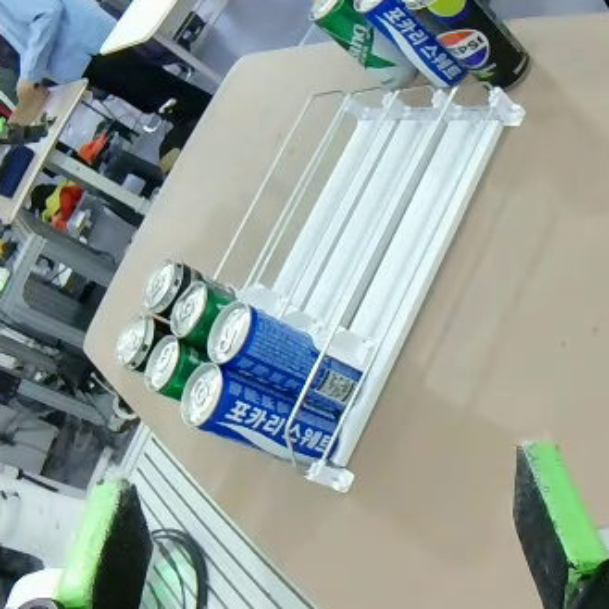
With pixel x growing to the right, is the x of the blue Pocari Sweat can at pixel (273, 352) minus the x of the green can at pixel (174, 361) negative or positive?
positive
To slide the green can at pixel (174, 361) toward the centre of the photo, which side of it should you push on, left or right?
left
